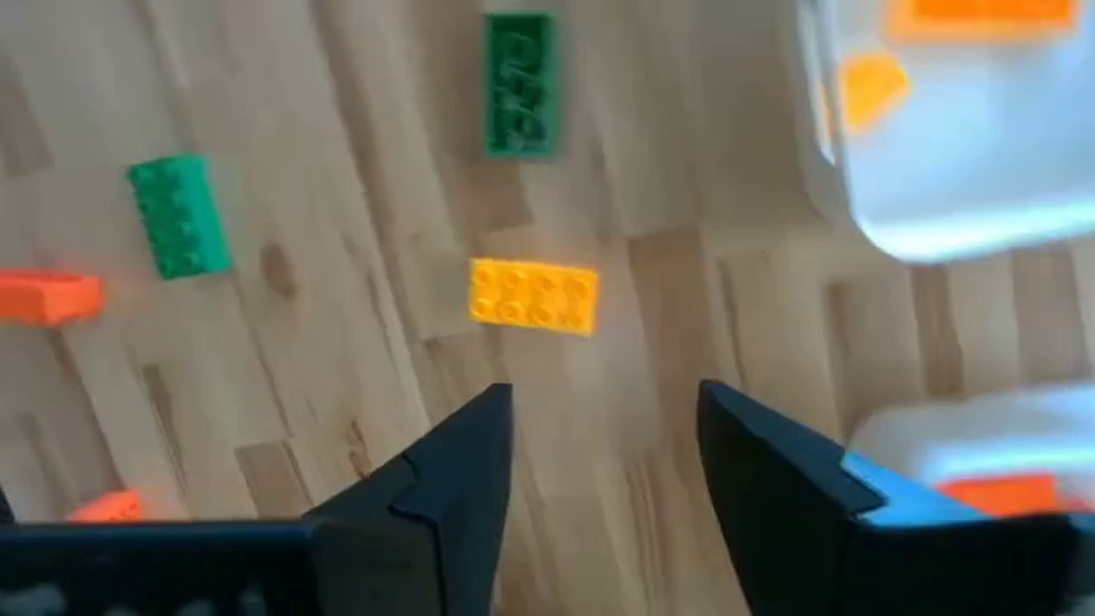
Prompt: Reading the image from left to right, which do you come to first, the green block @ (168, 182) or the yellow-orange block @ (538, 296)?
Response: the green block

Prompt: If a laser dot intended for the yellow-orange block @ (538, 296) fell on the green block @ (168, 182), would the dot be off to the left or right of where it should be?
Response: left

